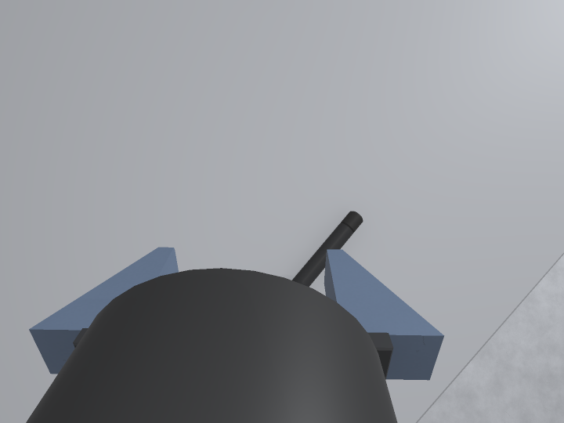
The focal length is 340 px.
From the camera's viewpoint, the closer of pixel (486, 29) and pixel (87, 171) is pixel (87, 171).
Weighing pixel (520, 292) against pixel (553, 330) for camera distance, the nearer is pixel (520, 292).
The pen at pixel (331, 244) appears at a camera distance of 7.2 inches.
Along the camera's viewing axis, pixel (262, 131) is 7.9 inches out.
